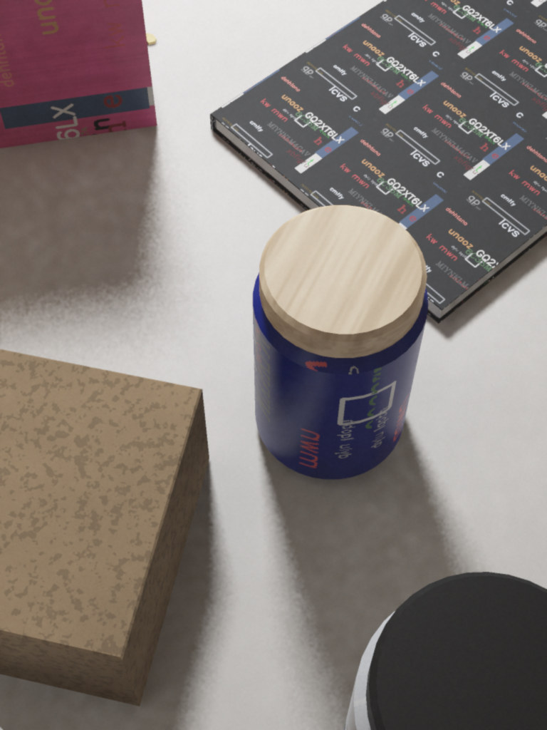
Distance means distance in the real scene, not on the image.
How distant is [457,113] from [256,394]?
210 mm

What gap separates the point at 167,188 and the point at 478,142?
16.2 cm

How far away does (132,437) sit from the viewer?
1.430 feet

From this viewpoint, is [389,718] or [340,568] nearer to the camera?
[389,718]

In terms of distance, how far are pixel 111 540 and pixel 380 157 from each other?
0.857 feet

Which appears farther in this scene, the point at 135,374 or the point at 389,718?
the point at 135,374

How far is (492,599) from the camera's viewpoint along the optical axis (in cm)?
32.8

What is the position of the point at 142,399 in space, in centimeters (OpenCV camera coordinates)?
(-5.2, 1.4, 44.4)

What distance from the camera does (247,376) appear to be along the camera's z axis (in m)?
0.52

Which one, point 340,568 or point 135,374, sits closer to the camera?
point 340,568

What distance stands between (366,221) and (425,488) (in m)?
0.13

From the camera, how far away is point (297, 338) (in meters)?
0.41

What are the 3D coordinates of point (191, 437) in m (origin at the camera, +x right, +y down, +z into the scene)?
(-0.032, 0.028, 0.444)

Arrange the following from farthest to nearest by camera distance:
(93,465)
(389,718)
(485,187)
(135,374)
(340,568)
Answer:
(485,187)
(135,374)
(340,568)
(93,465)
(389,718)

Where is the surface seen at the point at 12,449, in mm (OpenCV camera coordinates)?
(-100, 32, 433)

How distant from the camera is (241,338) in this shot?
53.4 cm

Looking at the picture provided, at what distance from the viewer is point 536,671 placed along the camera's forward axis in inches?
12.49

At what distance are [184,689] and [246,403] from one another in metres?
0.13

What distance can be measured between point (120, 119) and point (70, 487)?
24.3 centimetres

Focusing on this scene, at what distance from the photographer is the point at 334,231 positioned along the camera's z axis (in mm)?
422

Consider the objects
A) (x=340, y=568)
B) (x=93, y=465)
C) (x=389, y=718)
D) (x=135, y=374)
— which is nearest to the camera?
(x=389, y=718)

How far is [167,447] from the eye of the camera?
1.423ft

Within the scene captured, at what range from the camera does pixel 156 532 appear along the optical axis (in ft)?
1.36
